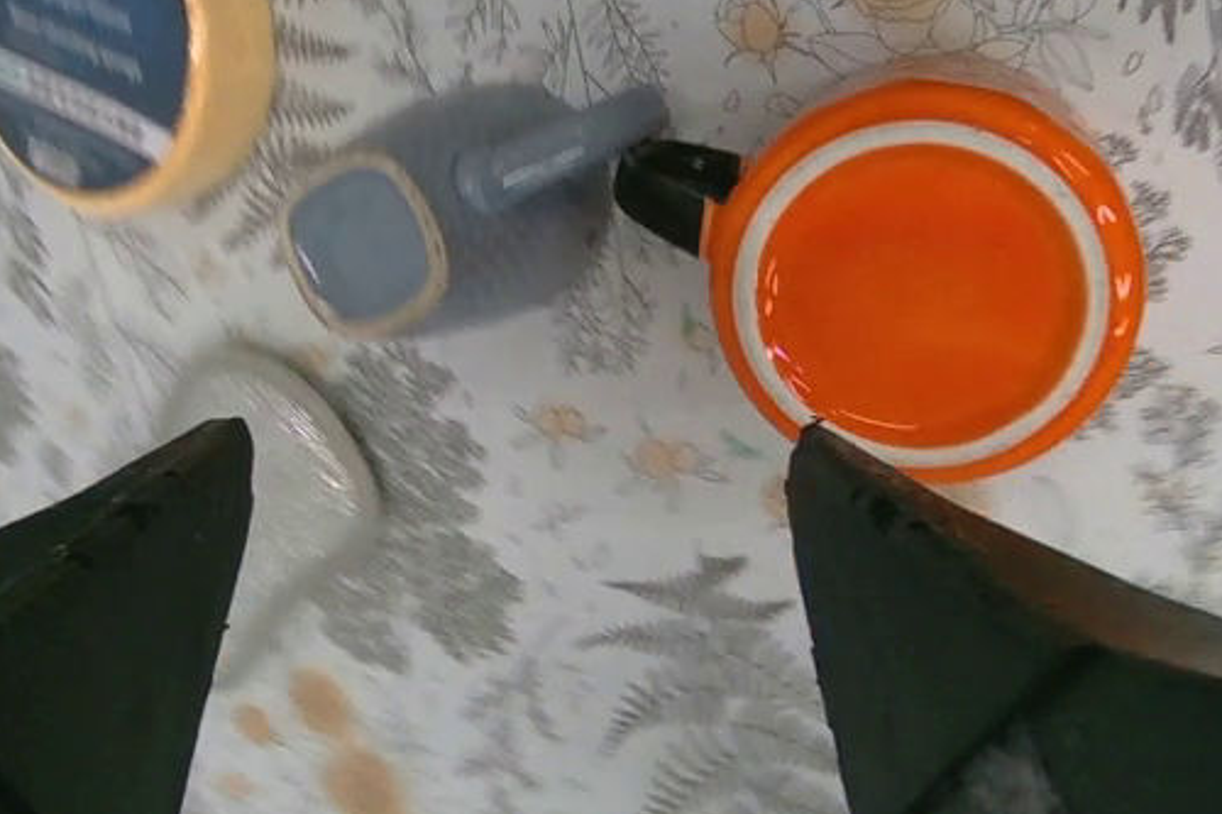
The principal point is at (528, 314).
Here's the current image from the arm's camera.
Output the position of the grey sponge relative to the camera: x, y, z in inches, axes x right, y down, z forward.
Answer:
(-3.4, 2.3, 14.6)
